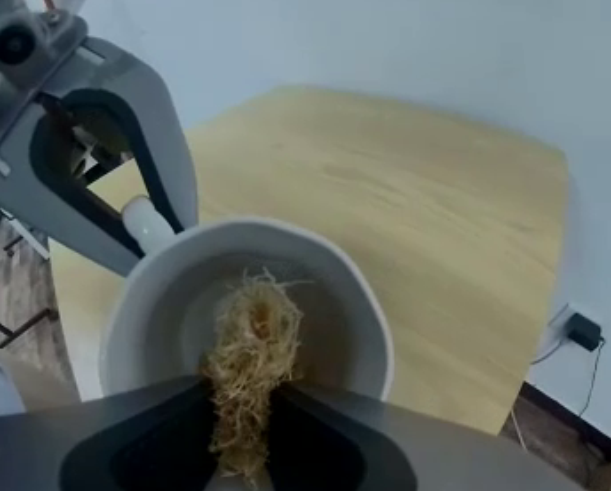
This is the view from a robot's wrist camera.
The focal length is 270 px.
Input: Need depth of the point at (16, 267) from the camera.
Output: Depth: 125.5 cm.
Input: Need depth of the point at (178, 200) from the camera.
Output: Depth: 10.4 cm.
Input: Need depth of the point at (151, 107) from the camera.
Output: Depth: 9.5 cm.
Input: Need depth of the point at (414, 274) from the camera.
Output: Depth: 21.9 cm.
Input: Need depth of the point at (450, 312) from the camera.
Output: Depth: 19.5 cm.
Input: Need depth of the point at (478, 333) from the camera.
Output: Depth: 18.1 cm.
